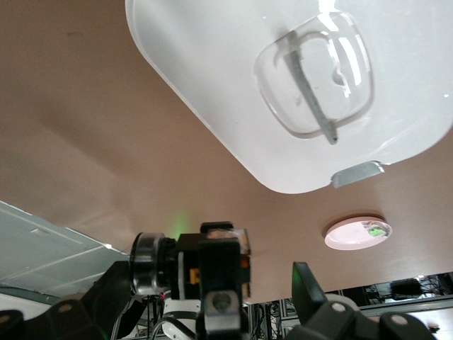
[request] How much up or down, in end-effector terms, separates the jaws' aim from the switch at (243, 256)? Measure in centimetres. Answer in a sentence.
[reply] Moving 2.1 centimetres up aligns it.
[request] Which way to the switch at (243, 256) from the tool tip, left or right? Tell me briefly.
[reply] Should be right.
